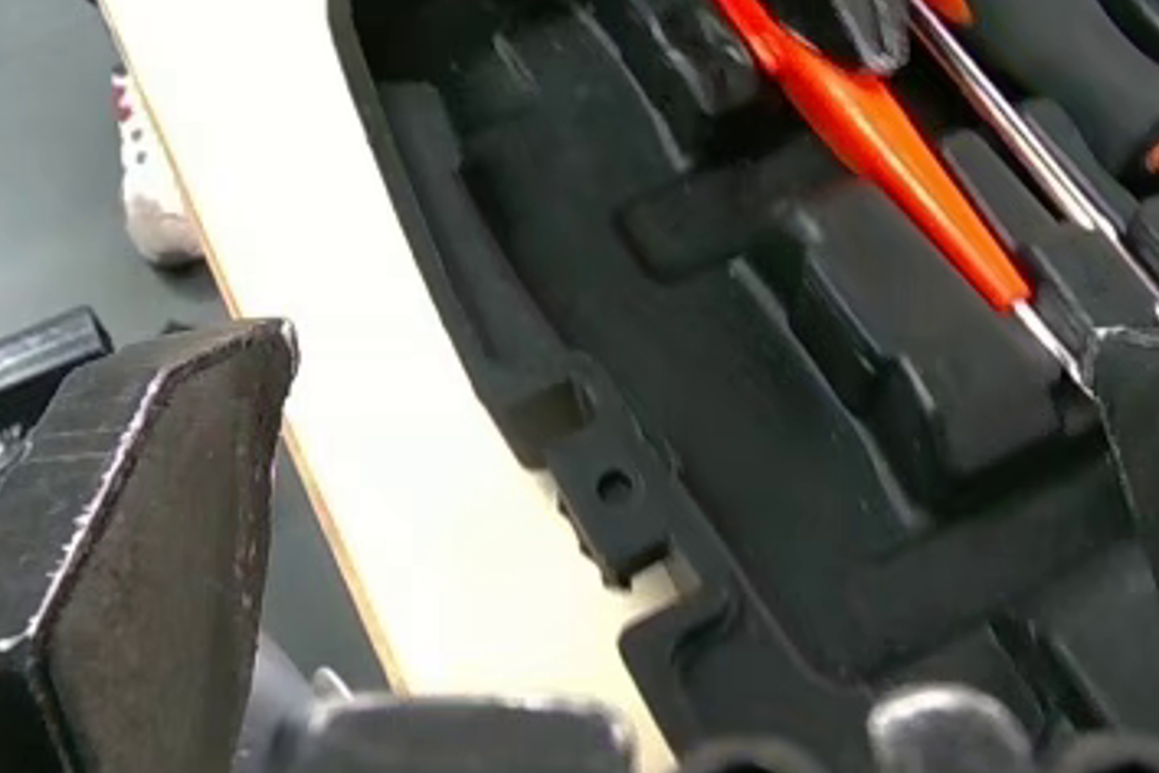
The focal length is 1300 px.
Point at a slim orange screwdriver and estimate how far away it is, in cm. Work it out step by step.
Position in the image: (852, 109)
Opposite edges: (843, 159), (902, 107)
Span in pixels = √((902 - 843)² + (159 - 107)²) = 79 px
Physical span ≈ 1.3 cm
Distance = focal length · physical span / span in pixels = 1300 · 1.3 / 79 = 21.4 cm
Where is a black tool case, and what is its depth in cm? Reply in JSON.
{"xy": [705, 329], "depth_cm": 21.0}
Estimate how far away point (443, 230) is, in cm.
19.9
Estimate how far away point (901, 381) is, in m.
0.187
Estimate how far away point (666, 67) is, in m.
0.226
